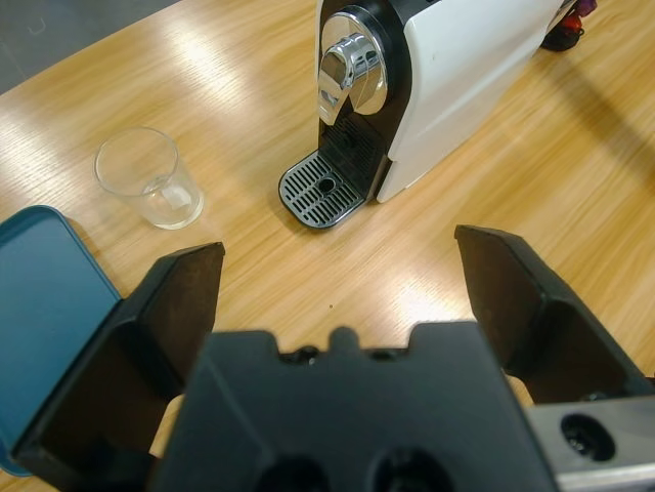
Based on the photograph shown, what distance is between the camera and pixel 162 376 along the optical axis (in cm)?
8.2

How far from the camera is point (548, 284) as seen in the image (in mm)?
76

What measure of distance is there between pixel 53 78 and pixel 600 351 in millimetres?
581

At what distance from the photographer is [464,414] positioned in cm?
4.3

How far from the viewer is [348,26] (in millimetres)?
189

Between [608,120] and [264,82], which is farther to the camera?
[608,120]

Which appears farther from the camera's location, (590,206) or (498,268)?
(590,206)

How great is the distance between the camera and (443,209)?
1.257 feet

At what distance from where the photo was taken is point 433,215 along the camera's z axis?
1.245 feet

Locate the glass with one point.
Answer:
(153, 179)

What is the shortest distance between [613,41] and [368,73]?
2.006 feet

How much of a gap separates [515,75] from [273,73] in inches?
11.53

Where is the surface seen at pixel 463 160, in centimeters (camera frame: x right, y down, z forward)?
(17.1, -14.0, 40.5)

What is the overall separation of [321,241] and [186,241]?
15.2 cm

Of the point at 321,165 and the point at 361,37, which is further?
the point at 321,165

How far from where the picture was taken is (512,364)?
0.086m

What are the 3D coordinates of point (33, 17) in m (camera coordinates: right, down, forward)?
(-1.385, -1.137, 1.286)

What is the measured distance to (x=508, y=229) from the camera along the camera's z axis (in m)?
0.384
